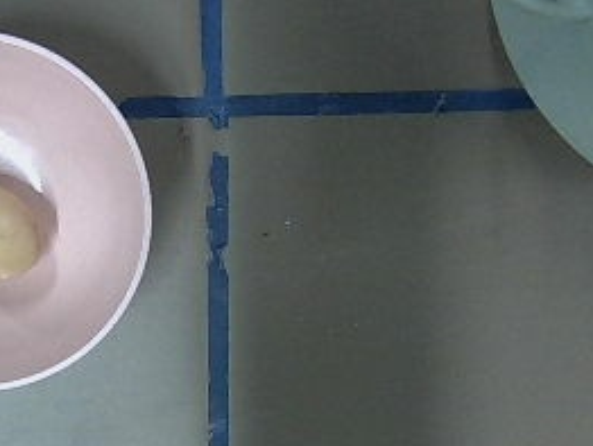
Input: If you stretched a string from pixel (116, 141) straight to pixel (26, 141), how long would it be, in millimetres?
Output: 68mm
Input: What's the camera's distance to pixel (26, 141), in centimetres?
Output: 47.6cm
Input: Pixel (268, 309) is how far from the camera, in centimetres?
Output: 50.9cm
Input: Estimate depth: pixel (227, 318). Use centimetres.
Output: 50.7cm
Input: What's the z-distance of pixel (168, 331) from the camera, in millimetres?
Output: 504mm
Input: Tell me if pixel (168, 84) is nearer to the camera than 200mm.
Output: no
